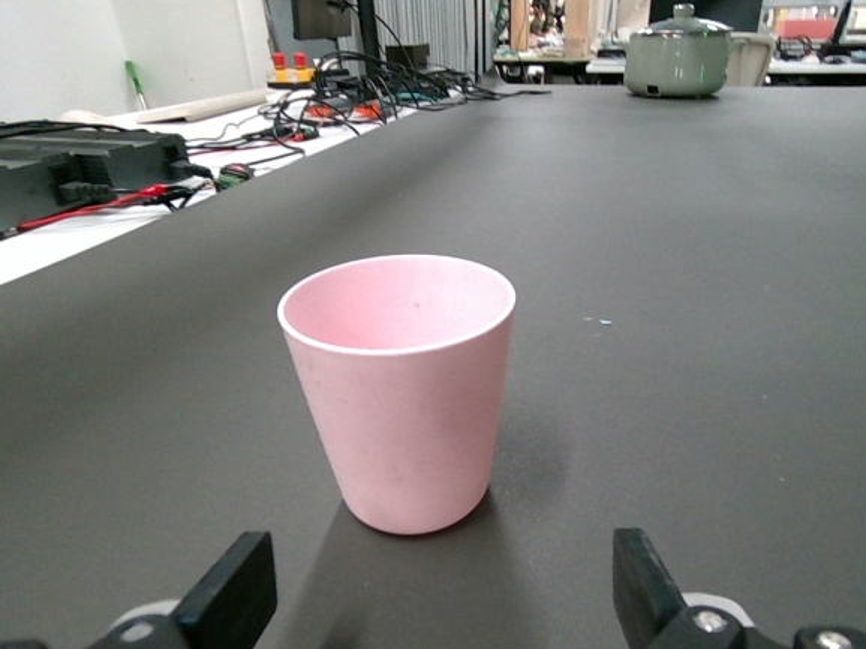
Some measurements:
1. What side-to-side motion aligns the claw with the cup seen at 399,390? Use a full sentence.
The arm's lateral step to align the jaws with the cup seen at 399,390 is 1.4 cm left.
